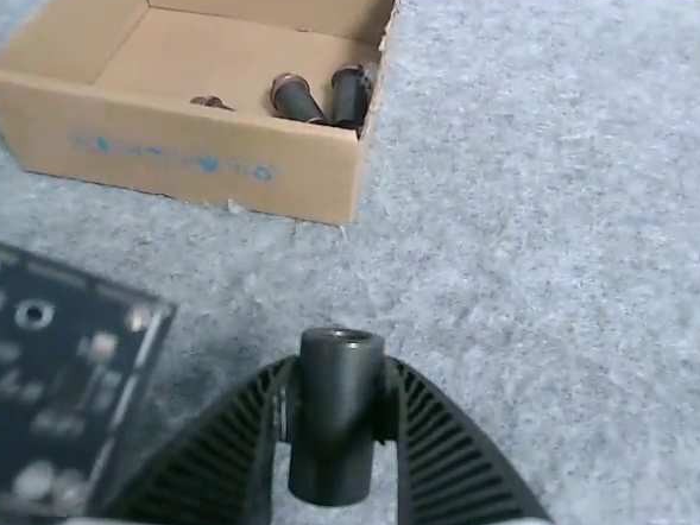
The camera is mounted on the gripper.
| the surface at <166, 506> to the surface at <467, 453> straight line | 50 millimeters |
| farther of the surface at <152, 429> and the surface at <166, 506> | the surface at <152, 429> |
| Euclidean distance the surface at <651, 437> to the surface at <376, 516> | 100 millimeters |
